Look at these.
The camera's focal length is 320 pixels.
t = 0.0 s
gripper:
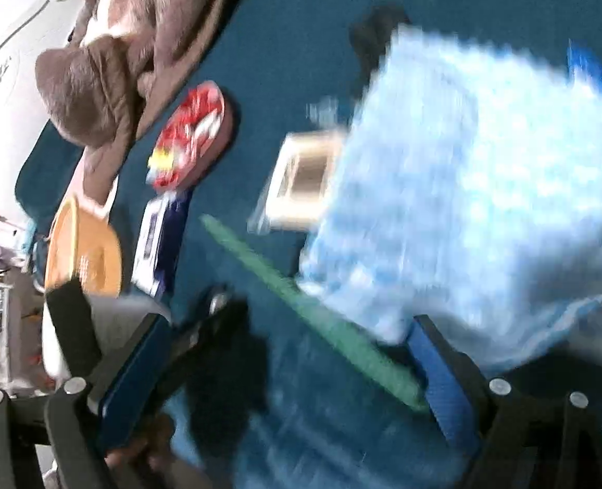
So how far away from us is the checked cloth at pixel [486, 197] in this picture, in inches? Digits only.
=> 5.3
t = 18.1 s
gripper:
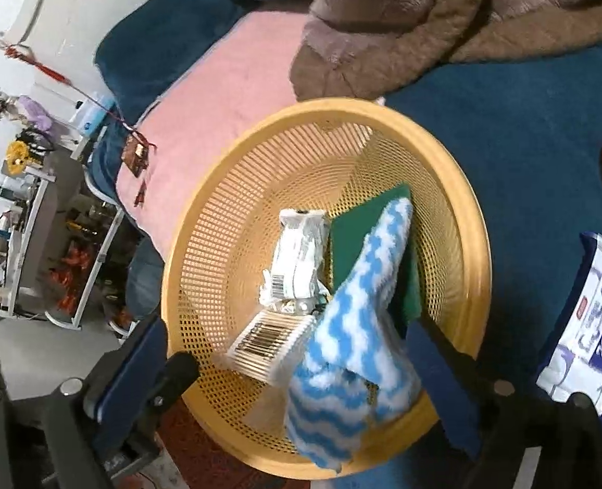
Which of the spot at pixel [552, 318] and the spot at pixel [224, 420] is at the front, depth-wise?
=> spot at pixel [552, 318]
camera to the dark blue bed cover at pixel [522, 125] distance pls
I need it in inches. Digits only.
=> 9.0
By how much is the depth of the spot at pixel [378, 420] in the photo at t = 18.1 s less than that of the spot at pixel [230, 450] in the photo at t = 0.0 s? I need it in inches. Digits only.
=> 3.8
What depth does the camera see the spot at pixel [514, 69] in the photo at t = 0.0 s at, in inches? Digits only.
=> 4.6
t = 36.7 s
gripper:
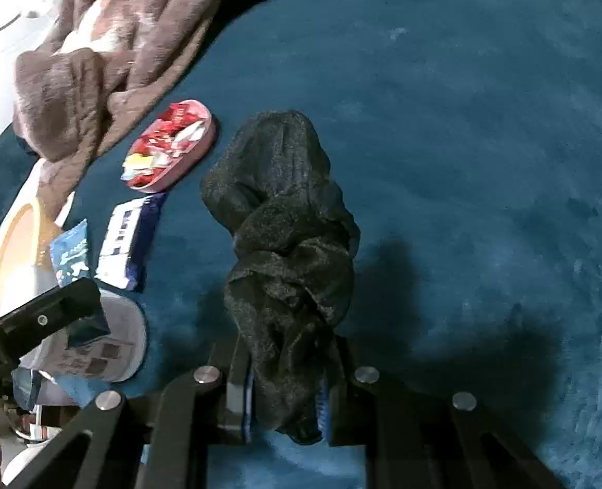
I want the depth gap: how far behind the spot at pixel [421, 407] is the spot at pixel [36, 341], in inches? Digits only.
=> 1.5
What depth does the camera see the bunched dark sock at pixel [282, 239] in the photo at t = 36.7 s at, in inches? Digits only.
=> 3.8
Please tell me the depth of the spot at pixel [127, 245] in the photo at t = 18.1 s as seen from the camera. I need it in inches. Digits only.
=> 42.8
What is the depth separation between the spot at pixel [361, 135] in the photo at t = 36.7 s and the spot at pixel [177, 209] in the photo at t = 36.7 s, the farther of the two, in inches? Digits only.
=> 2.8
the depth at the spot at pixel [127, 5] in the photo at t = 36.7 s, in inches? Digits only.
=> 17.1
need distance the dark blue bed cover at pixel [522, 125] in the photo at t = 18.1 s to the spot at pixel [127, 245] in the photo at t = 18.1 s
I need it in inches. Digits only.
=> 48.1
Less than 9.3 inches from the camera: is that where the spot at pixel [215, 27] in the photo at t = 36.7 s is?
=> No.
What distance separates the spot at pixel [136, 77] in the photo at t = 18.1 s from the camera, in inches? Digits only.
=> 25.2
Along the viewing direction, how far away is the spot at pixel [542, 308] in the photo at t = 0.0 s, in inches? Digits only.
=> 4.7
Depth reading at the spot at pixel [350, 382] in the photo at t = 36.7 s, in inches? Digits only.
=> 2.9
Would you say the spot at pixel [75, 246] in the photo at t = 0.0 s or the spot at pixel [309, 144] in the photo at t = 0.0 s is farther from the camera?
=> spot at pixel [75, 246] in the photo at t = 0.0 s
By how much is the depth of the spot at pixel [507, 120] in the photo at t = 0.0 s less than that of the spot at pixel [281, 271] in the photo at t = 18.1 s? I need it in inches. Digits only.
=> 6.6
